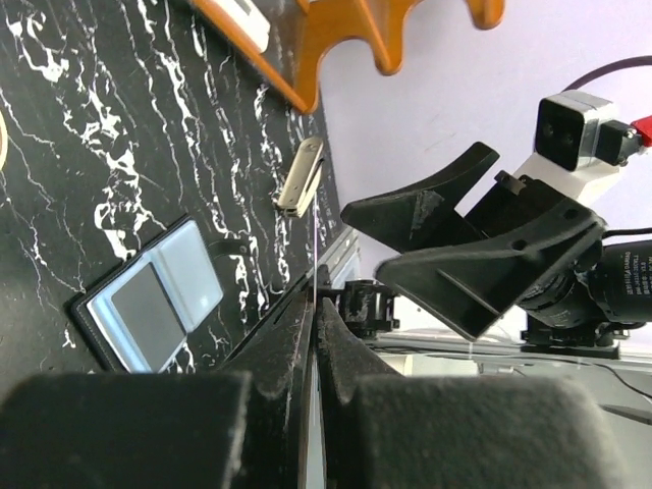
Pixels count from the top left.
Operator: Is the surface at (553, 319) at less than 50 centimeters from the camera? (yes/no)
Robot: yes
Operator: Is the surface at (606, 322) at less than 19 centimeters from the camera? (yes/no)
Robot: no
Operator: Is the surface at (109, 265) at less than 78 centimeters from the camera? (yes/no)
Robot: yes
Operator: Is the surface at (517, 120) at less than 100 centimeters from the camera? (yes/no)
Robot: yes
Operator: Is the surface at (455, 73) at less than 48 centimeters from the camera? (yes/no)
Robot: no
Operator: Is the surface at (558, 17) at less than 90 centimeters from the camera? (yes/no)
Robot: yes
